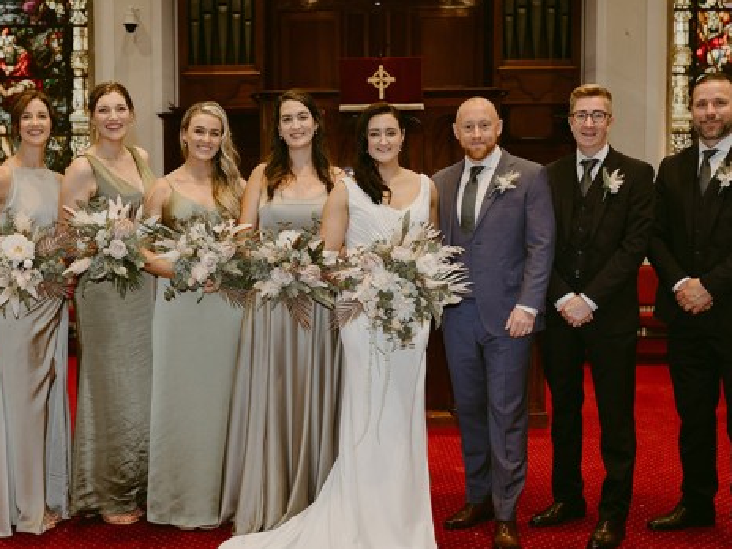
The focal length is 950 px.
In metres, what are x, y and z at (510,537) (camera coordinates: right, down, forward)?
(0.58, 1.05, 3.79)

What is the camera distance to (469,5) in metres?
10.9

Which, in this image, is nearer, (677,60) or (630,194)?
(630,194)

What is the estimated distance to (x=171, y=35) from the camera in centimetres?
1085

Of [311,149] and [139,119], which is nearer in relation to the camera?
[311,149]

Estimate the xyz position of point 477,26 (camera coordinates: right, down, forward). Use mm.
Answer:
(1272, -2843, 10883)

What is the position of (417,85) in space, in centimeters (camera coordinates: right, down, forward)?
(46, -168, 847)

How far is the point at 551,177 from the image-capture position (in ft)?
13.4

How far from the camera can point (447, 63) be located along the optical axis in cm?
1091

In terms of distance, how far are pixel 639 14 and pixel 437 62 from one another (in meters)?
2.27

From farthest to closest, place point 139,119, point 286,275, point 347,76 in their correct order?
point 139,119 → point 347,76 → point 286,275

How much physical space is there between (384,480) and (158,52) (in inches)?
315

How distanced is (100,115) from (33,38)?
768 cm

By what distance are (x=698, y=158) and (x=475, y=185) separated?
3.09 ft

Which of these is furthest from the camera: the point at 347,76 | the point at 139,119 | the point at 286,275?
the point at 139,119

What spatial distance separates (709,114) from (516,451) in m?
1.58

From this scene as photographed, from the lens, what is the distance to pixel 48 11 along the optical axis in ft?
36.1

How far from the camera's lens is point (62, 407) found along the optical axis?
13.9 feet

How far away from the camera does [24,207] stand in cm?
421

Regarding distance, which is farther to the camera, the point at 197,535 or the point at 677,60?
the point at 677,60

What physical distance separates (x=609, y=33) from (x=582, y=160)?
704 cm

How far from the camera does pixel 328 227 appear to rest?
154 inches

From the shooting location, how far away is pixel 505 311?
12.7ft
